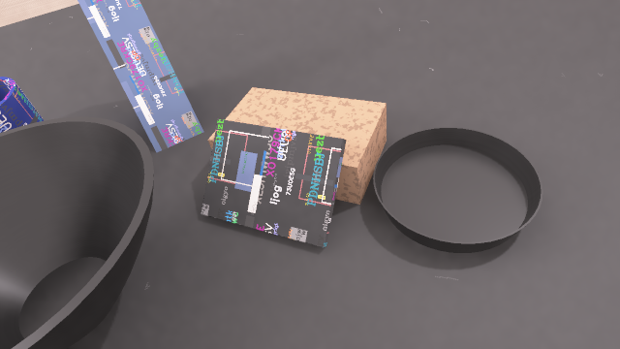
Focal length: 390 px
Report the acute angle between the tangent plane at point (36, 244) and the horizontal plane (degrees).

51°

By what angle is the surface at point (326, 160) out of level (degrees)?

43°

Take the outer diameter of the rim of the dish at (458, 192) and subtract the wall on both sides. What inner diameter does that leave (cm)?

10.2 cm

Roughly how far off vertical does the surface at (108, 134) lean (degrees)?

25°

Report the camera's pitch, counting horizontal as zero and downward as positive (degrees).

45°

